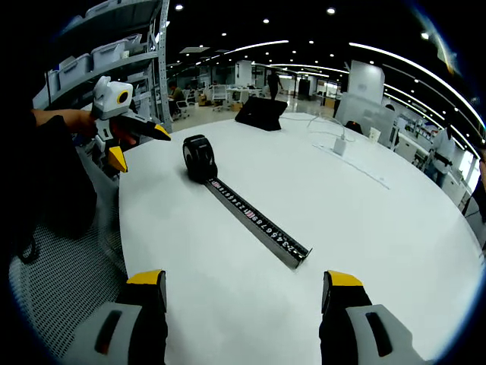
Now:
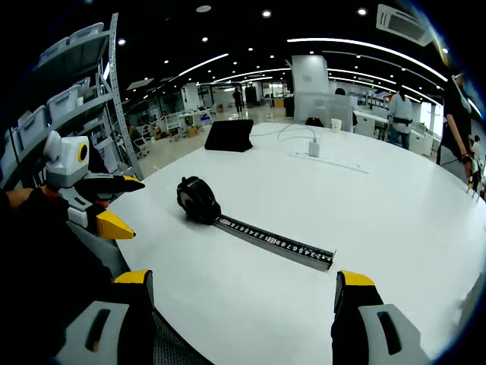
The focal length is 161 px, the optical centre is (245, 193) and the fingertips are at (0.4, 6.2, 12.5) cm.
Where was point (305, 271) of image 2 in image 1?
[271, 259]
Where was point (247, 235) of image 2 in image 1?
[229, 202]
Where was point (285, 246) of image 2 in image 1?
[260, 225]
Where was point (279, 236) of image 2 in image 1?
[259, 213]
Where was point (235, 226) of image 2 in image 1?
[222, 190]
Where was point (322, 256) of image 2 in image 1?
[294, 249]
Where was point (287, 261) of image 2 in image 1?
[257, 242]
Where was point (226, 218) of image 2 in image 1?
[218, 181]
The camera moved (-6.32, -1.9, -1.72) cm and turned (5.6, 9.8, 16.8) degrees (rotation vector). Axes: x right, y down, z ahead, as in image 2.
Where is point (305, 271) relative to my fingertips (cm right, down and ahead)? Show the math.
Match in image 1: (271, 259)
Lens distortion: too large to triangulate
Depth by eye ≈ 20.4 cm
Right of the camera ≈ 8.8 cm
Down from the camera ≈ 11.4 cm
From the fingertips = (right, down, depth) - fingertips = (8.8, 11.4, 20.4) - (0.4, 6.2, 12.5) = (8.4, 5.2, 7.9) cm
Between the fingers? no
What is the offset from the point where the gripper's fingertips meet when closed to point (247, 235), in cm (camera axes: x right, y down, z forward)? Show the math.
Match in image 1: (229, 202)
Lens distortion: small
With the camera's turn undone = (229, 202) rotated by (-5.6, -9.8, -16.8) degrees = (206, 227)
Disparity in x = 206 - 247 = -41 px
Pixels from centre = 206 - 245 = -39 px
Depth = (focal length × move right - pixels from centre × move ahead) / disparity = (161 × (-6.32) - (-39) × (-1.72)) / (-41) = (-1017.52 - 67.08) / (-41) = -1084.6 / (-41) = 26.5 cm
Right of the camera ≈ 0.5 cm
Down from the camera ≈ 7.1 cm
From the fingertips = (right, down, depth) - fingertips = (0.5, 7.1, 26.5) - (0.4, 6.2, 12.5) = (0.1, 0.9, 14.0) cm
Between the fingers? no
